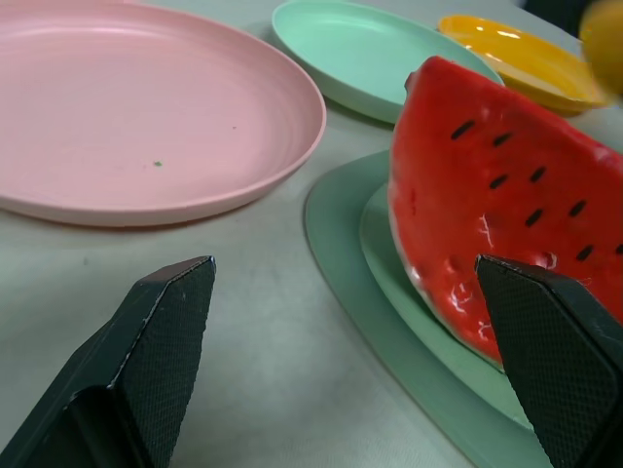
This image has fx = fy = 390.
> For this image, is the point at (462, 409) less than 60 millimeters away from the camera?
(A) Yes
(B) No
B
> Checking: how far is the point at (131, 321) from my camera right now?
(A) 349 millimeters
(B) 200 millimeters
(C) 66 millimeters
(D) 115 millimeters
C
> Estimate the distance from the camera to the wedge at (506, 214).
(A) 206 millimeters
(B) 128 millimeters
B
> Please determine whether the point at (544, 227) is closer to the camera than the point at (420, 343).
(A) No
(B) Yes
B
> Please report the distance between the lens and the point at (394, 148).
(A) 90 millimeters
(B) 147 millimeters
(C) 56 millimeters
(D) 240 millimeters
B
